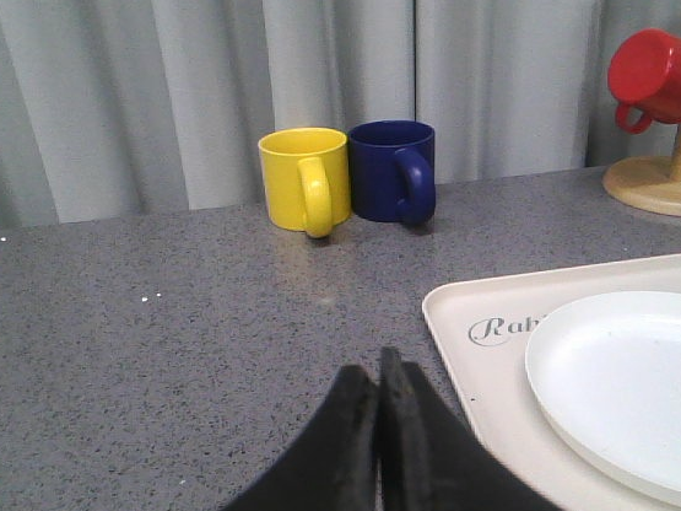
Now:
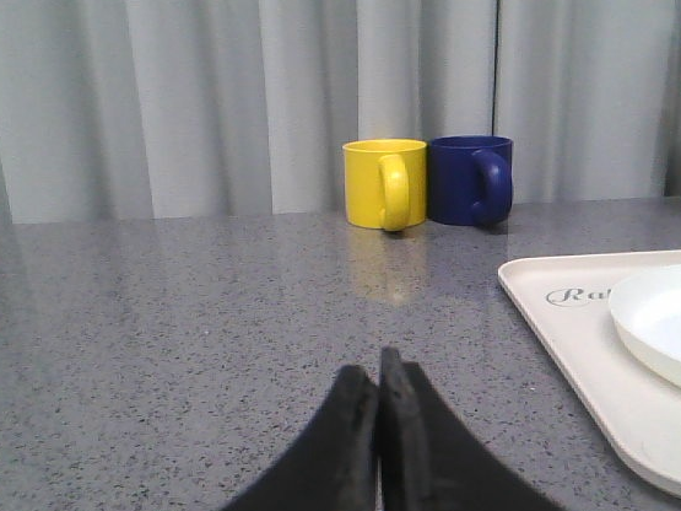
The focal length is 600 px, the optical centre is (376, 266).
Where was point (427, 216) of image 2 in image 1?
[352, 211]
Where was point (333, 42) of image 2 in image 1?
[237, 21]
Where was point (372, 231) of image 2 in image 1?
[296, 234]
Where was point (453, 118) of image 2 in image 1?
[374, 100]
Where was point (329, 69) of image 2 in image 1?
[236, 51]
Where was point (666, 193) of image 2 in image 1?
[587, 163]
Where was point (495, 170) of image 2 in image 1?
[417, 172]
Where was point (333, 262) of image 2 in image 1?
[256, 287]
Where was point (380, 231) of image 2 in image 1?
[304, 235]
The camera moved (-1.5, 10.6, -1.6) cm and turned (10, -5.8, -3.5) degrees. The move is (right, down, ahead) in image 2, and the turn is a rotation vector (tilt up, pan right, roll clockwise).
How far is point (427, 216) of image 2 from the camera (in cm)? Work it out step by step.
Match in image 1: (352, 211)
Lens distortion: small
Without the rotation = (352, 211) rotated by (-10, 5.8, 3.5) degrees = (413, 317)
Disparity in y = 317 - 216 = 101 px
Pixels from centre = 317 - 266 = 51 px
Depth = (focal length * move down - pixels from centre * move ahead) / disparity = (600 * 10.6 - 51 * (-1.6)) / 101 = (6360 - (-81.6)) / 101 = 6441.6 / 101 = 63.8 cm
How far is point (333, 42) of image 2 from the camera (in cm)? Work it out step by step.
Match in image 1: (237, 21)
Lens distortion: small
Without the rotation = (237, 21) rotated by (-10, 5.8, 3.5) degrees = (316, 134)
Disparity in y = 134 - 42 = 92 px
Pixels from centre = 134 - 266 = -132 px
Depth = (focal length * move down - pixels from centre * move ahead) / disparity = (600 * 10.6 - (-132) * (-1.6)) / 92 = (6360 - 211.2) / 92 = 6148.8 / 92 = 66.8 cm
